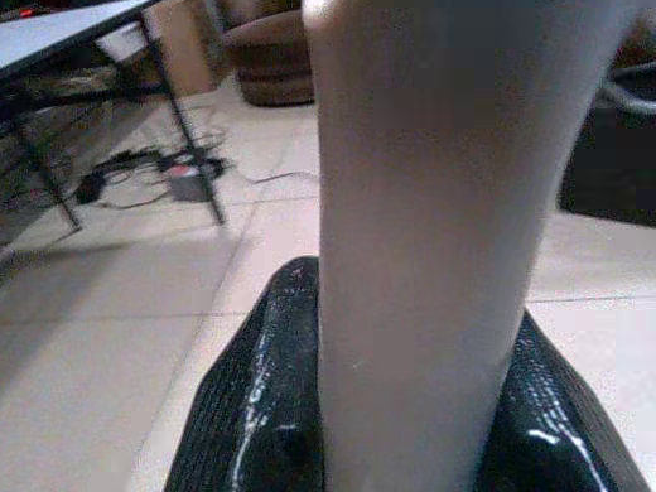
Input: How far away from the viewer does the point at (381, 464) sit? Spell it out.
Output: sixty-two millimetres
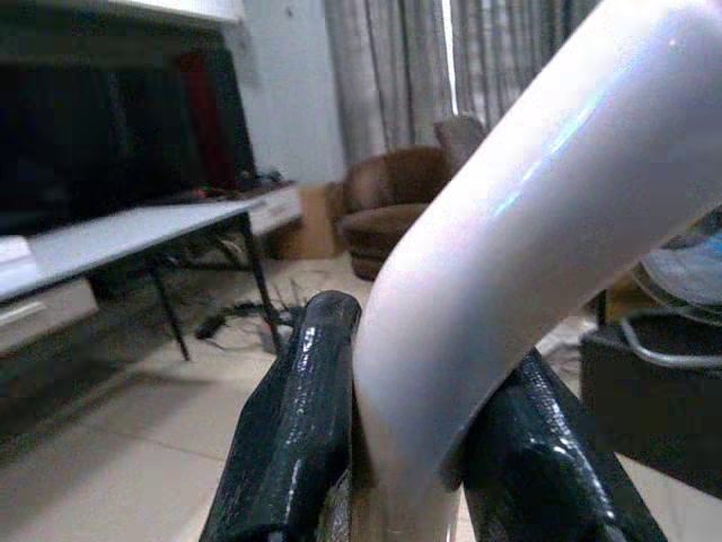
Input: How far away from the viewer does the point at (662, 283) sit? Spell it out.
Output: eight hundred fifty-nine millimetres
